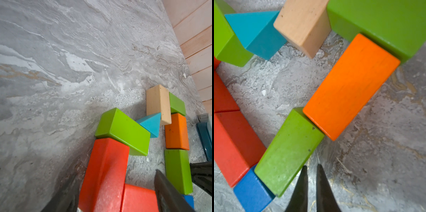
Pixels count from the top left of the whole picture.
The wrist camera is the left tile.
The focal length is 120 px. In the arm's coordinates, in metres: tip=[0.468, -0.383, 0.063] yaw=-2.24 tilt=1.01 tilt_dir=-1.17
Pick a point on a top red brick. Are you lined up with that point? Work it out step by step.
Top red brick: at (106, 174)
Where the gripper would land if lowered straight down: (110, 174)
Gap right in the picture ≈ -0.004 m
Gap up in the picture ≈ 0.000 m
Picture right, in the arm's axes = (cos(yaw), sin(yaw)) = (cos(-2.24), sin(-2.24)) = (-0.620, -0.784)
Picture up, in the arm's axes = (-sin(yaw), cos(yaw)) = (0.784, -0.620)
Move = gap right * picture right + gap up * picture up = -0.004 * (-0.620, -0.784) + 0.000 * (0.784, -0.620) = (0.002, 0.003) m
New position = tip + move = (0.468, -0.383) + (0.002, 0.003) = (0.470, -0.380) m
Distance to move = sqrt(0.002^2 + 0.003^2) = 0.004 m
Lined up (within 0.02 m)? 0.004 < 0.02, so yes
